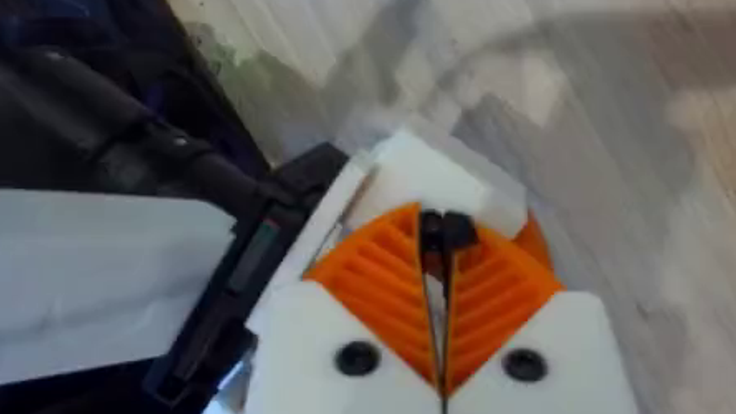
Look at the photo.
Question: Depth comparison between pixel (535, 78) and the holder near (439, 174): which is farther?
1) pixel (535, 78)
2) the holder near (439, 174)
Answer: 1) pixel (535, 78)

Question: Pixel (579, 398) is how far from the camera?
1) 0.078 m
2) 0.123 m
Answer: 2) 0.123 m

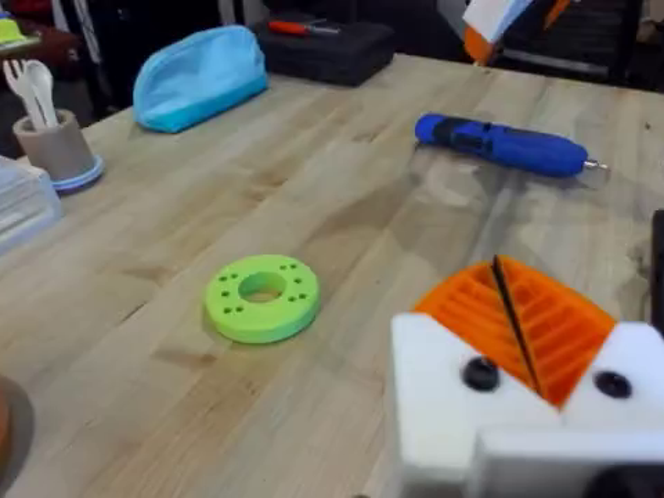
Question: Depth comparison between pixel (163, 411) and pixel (75, 170): which is farther?
1) pixel (75, 170)
2) pixel (163, 411)
Answer: 1) pixel (75, 170)

Question: Pixel (278, 74) is how far from the camera?
1) 4.247 m
2) 2.487 m
3) 0.853 m
4) 1.457 m
Answer: 3) 0.853 m

